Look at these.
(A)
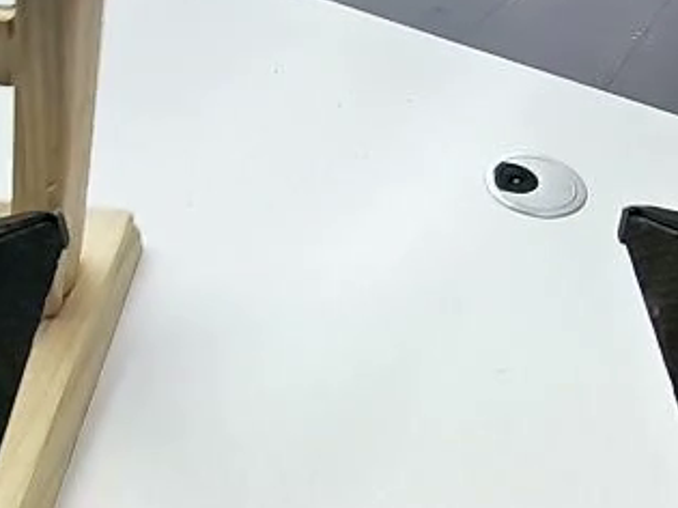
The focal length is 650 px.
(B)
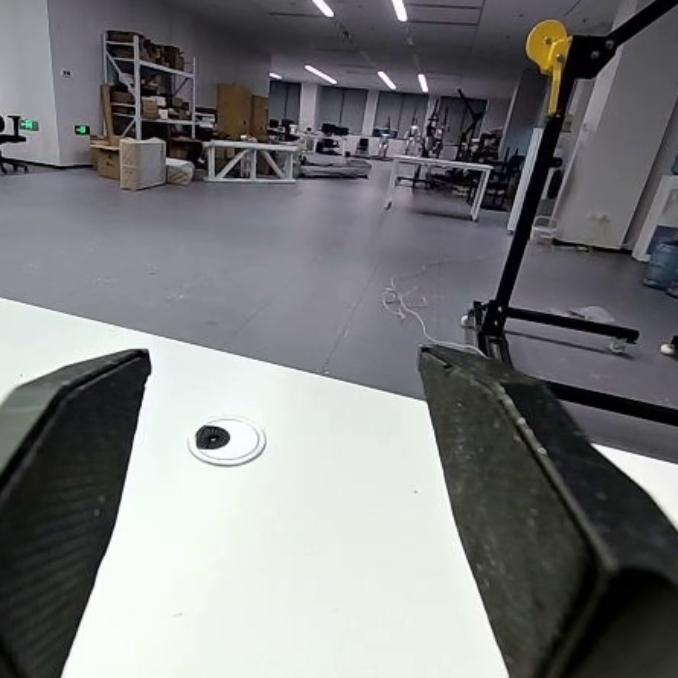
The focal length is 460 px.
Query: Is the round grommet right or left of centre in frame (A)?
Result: right
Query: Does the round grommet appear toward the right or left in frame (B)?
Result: left
